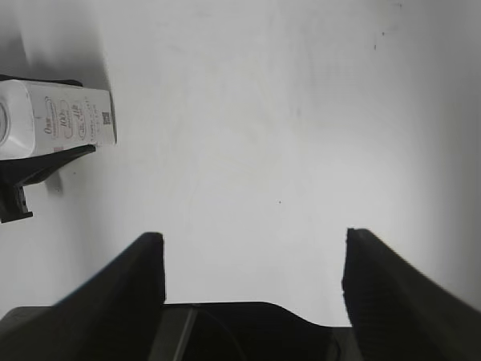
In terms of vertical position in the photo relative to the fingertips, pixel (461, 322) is further down.
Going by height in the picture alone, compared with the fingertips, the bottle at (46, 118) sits higher.
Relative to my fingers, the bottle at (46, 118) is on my left.
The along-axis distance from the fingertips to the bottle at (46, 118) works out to 19.7 centimeters.
